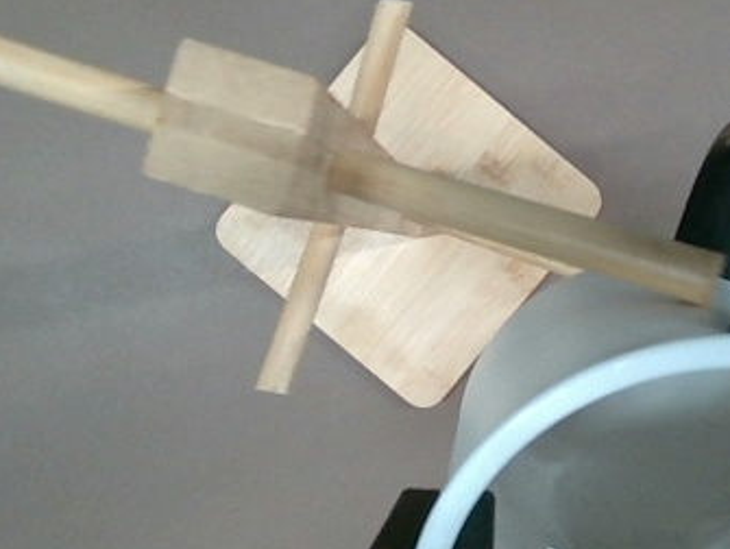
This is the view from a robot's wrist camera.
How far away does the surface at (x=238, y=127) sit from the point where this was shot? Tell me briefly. Approximately 14.8 cm.
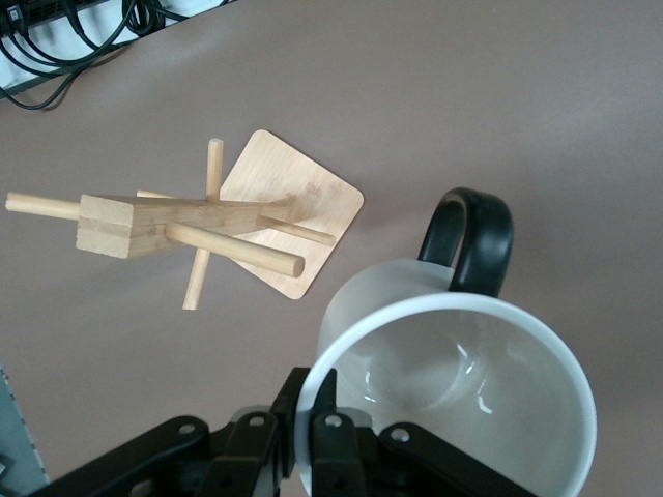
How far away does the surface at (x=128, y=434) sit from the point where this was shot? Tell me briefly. Approximately 56.7 cm.
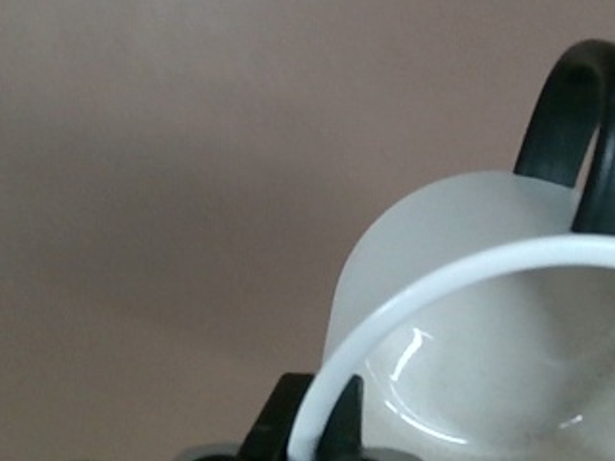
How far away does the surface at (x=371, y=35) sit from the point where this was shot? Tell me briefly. Approximately 42.2 cm.
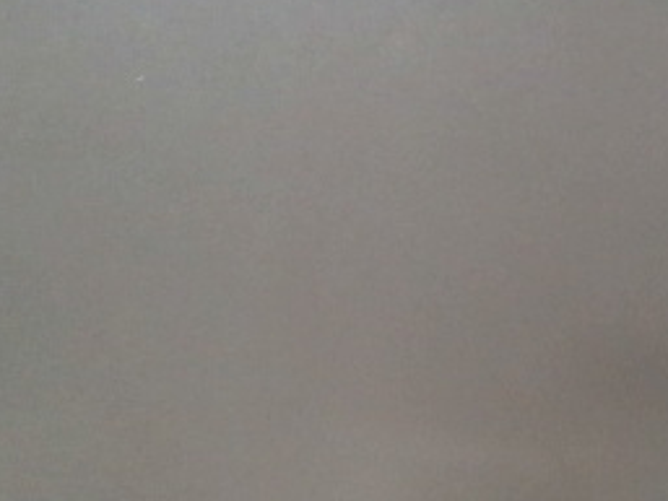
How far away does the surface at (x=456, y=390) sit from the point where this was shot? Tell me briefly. Approximately 65.5 cm.
